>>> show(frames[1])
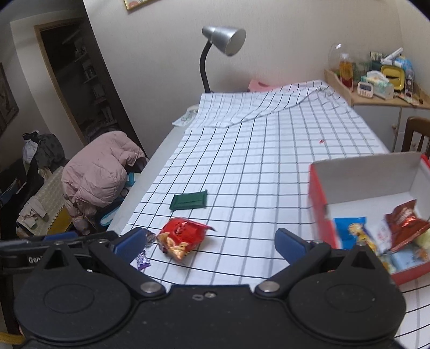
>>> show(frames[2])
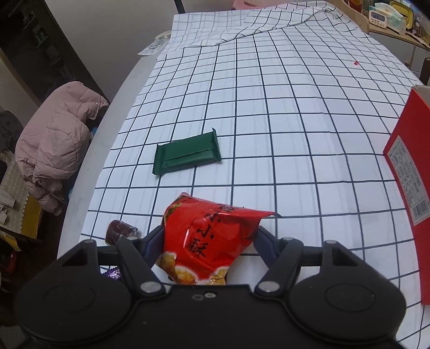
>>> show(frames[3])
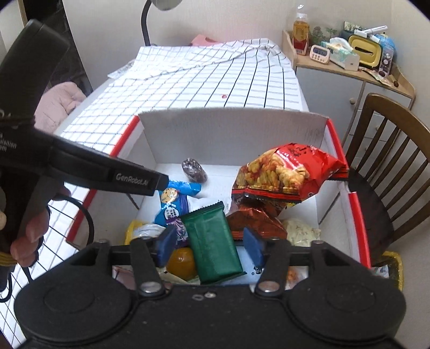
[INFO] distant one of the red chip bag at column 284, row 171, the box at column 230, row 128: The box.
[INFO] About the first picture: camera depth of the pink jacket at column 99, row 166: 96.5 centimetres.
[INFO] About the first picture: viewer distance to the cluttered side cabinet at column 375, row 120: 62.8 centimetres.
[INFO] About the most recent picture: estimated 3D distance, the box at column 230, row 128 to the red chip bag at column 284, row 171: 14.4 centimetres.
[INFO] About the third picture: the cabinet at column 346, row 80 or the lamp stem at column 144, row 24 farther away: The lamp stem.
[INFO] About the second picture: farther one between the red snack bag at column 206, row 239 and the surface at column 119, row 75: The surface at column 119, row 75.
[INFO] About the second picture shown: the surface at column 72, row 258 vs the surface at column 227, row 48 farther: The surface at column 227, row 48.
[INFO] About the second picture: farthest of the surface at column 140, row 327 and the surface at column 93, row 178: The surface at column 93, row 178.
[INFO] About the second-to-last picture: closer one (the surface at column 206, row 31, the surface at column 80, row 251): The surface at column 80, row 251.
